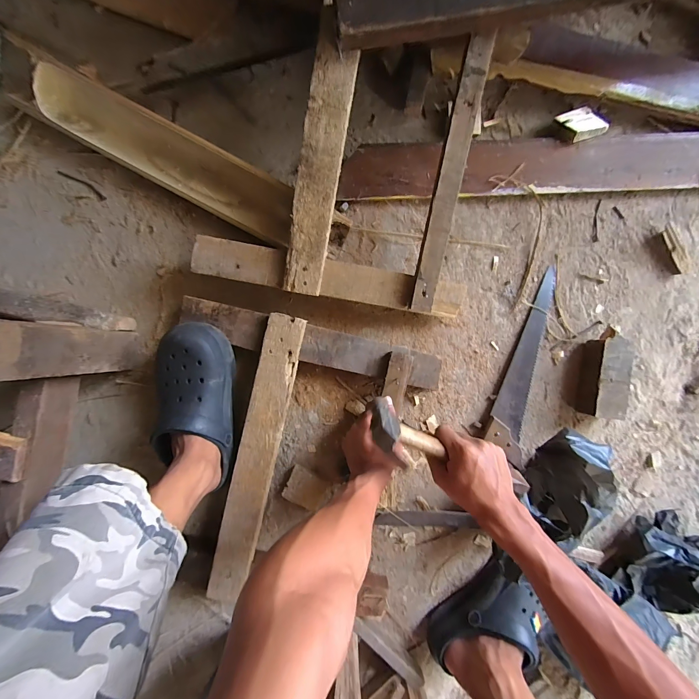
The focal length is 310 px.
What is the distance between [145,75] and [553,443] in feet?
2.746

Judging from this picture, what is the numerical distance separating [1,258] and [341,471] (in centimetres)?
69.9

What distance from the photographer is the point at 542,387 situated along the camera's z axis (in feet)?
1.842

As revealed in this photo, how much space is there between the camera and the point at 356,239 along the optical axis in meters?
0.550

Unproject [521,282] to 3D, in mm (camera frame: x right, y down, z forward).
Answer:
(309, -121, 559)

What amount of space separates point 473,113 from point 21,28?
78.4 centimetres

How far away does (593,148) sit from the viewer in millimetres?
531

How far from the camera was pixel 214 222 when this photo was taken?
1.765 feet

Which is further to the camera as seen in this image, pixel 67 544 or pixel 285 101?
pixel 285 101

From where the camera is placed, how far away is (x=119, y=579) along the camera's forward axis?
0.249m

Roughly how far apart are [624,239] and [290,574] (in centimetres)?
72.2

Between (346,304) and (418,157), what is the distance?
27.3cm

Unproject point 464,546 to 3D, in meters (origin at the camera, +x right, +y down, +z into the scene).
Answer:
(0.206, 0.353, 0.559)

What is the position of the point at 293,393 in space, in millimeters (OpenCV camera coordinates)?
(-99, 77, 550)

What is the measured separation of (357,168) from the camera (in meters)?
0.526

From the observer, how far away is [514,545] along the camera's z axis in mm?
341

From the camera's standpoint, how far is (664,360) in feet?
1.895

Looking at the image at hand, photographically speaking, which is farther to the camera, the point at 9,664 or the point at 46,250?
the point at 46,250

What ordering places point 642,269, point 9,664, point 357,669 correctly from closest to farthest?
1. point 9,664
2. point 357,669
3. point 642,269

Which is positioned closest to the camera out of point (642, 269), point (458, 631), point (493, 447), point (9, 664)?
point (9, 664)

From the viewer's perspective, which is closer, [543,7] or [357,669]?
[543,7]

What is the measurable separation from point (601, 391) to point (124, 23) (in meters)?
1.033

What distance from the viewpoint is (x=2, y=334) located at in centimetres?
33.2
